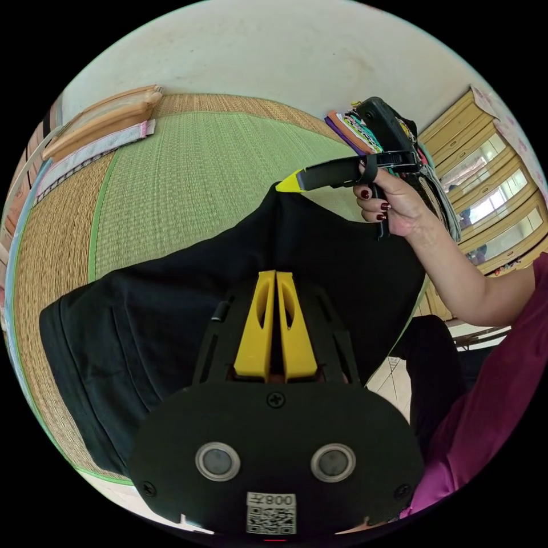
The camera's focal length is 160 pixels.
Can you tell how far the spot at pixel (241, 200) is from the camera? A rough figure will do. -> about 26 cm
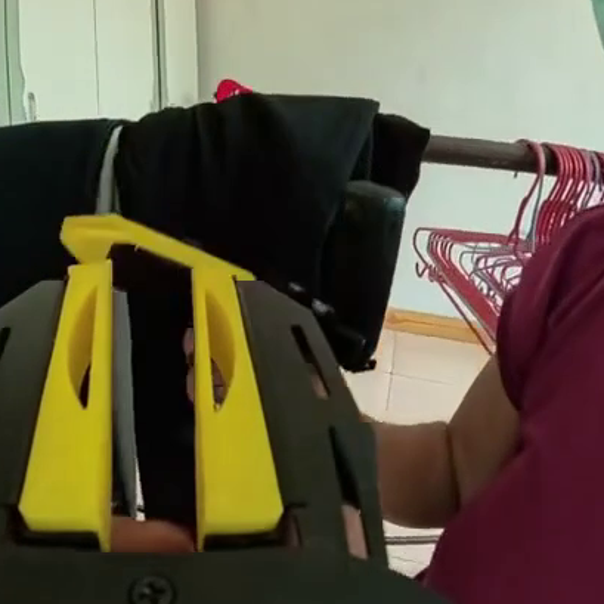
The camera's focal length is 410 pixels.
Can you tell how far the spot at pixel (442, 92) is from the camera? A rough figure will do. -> about 250 cm
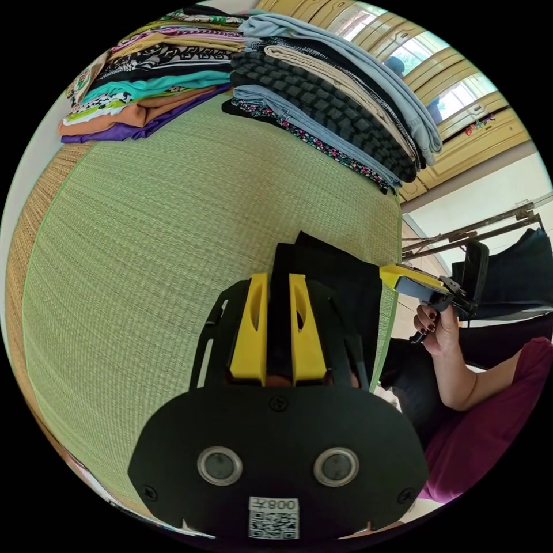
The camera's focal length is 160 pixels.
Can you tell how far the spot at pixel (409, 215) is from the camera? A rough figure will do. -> about 152 cm
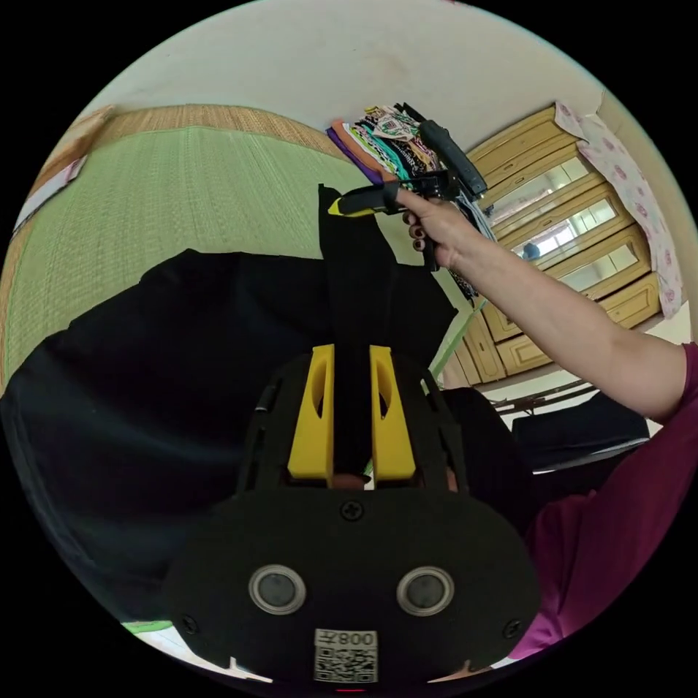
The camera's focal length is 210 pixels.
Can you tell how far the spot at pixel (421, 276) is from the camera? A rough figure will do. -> about 56 cm
